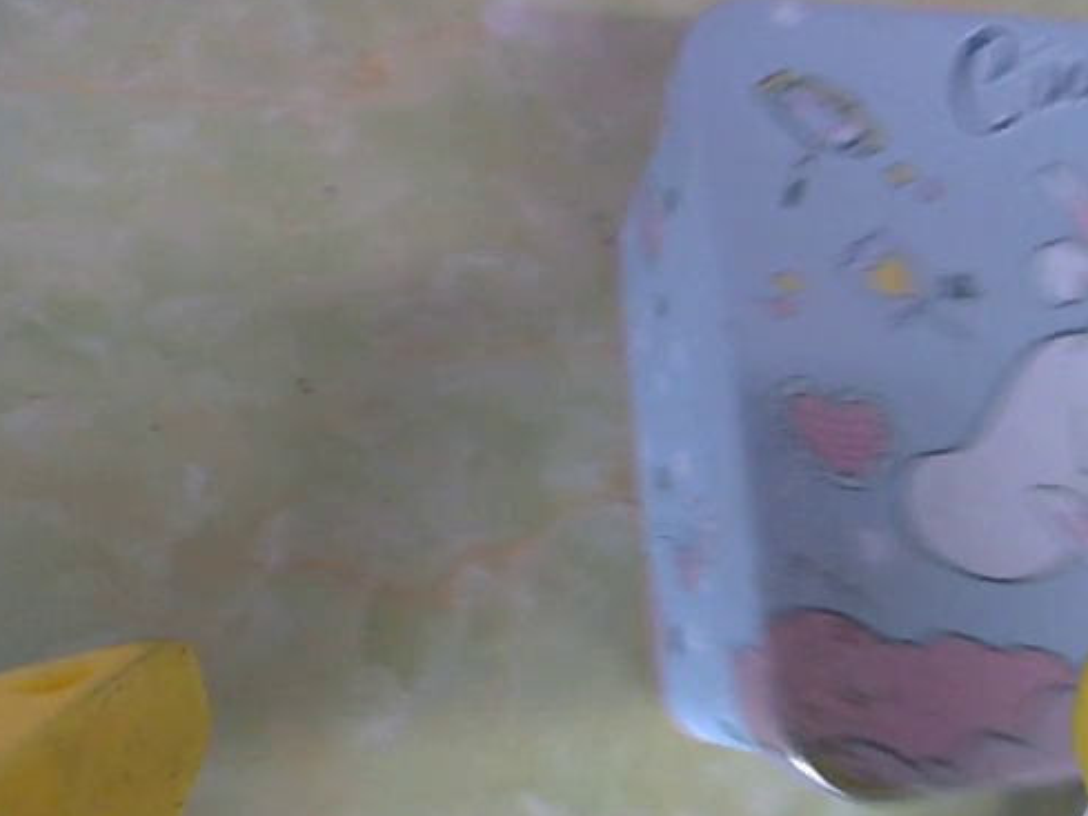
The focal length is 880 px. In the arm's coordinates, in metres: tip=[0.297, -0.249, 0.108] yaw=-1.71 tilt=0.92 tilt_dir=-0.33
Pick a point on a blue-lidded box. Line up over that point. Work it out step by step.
Blue-lidded box: at (980, 283)
Where the gripper would land: (530, 670)
Offset right in the image ~ 0.061 m
Offset up in the image ~ 0.058 m
Image right, in the arm's axes = (cos(yaw), sin(yaw)) = (cos(-1.71), sin(-1.71)) = (-0.139, -0.990)
Image up, in the arm's axes = (-sin(yaw), cos(yaw)) = (0.990, -0.139)
Move = offset right * image right + offset up * image up = 0.061 * (-0.139, -0.990) + 0.058 * (0.990, -0.139) = (0.049, -0.068) m
Goal = tip + move = (0.297, -0.249) + (0.049, -0.068) = (0.346, -0.317) m
Distance to move = sqrt(0.049**2 + (-0.068)**2) = 0.084 m
Lined up before the move (within 0.02 m)? 0.084 >= 0.02, so no
